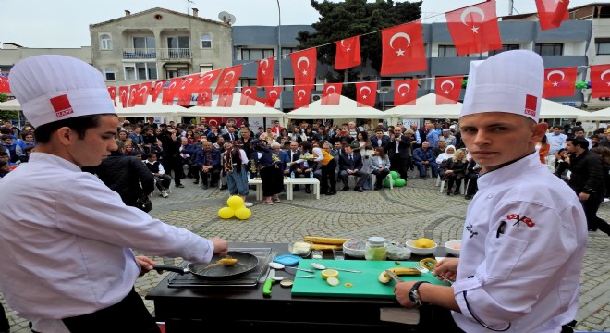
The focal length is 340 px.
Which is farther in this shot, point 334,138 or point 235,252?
point 334,138

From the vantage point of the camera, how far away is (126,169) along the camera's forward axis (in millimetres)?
5992

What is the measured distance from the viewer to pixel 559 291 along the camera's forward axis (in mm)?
1393

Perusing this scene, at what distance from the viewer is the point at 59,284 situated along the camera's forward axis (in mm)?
1410

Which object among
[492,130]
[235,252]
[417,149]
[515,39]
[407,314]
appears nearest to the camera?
[492,130]

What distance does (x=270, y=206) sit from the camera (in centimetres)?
919

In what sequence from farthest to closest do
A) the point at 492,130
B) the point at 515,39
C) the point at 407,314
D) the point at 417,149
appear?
the point at 515,39 → the point at 417,149 → the point at 407,314 → the point at 492,130

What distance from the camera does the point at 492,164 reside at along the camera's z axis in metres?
1.51

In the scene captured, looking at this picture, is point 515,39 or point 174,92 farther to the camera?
point 515,39

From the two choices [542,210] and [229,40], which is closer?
[542,210]

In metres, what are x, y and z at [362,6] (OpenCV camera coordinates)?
(4.87, -13.43, 28.31)

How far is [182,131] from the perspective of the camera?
1691 cm

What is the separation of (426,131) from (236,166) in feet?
33.4

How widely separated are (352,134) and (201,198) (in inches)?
316

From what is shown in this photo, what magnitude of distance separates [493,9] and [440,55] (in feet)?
82.1

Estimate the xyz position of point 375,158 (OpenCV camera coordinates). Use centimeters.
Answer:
(240, -27, 1140)

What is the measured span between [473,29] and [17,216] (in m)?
8.03

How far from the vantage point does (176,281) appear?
7.02 ft

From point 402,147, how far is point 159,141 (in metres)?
9.20

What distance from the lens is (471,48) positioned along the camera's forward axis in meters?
7.17

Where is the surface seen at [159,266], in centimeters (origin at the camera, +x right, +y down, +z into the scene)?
(-92, 63, 212)

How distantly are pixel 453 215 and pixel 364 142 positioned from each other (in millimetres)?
4468

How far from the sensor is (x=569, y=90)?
10781mm
